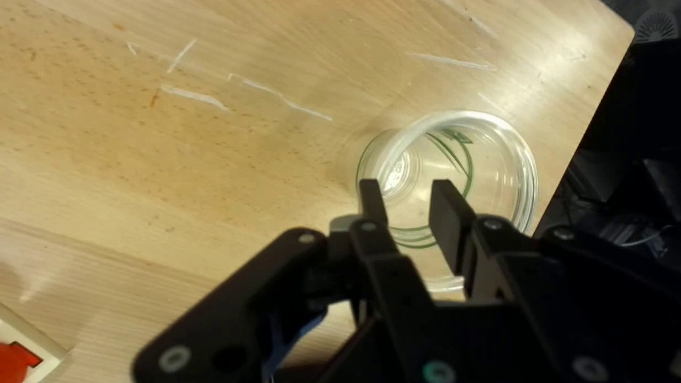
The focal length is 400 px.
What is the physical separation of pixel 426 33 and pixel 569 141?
169 millimetres

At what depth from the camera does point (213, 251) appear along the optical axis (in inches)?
12.16

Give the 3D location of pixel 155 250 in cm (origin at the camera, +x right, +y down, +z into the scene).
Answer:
(-13.5, 4.3, 29.9)

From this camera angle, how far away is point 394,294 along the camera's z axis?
3.44 inches

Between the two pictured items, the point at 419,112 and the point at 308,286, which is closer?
the point at 308,286

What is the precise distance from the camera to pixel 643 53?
134.2 centimetres

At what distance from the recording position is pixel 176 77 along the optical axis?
0.933 ft

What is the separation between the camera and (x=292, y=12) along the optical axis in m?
0.295

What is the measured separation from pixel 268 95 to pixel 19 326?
0.229 metres

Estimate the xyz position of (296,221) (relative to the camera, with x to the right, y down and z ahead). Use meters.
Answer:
(-0.035, 0.023, 0.321)

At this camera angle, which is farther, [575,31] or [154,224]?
[575,31]

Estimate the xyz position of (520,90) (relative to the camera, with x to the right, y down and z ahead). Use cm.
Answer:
(15.6, -8.7, 34.9)

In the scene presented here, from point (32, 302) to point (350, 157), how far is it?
0.248 meters

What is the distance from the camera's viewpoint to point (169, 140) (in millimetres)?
290

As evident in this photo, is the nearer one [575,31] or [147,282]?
[147,282]

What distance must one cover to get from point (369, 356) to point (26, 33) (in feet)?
0.998

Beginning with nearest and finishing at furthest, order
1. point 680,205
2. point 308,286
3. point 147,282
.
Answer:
point 308,286 → point 147,282 → point 680,205

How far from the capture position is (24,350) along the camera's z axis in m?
0.270

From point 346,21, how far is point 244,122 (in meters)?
0.108

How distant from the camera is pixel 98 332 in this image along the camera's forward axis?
299 mm

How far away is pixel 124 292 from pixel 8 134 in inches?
5.10

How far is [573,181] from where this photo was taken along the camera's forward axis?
1665 millimetres

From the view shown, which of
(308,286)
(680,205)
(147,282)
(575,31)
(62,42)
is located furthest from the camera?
(680,205)
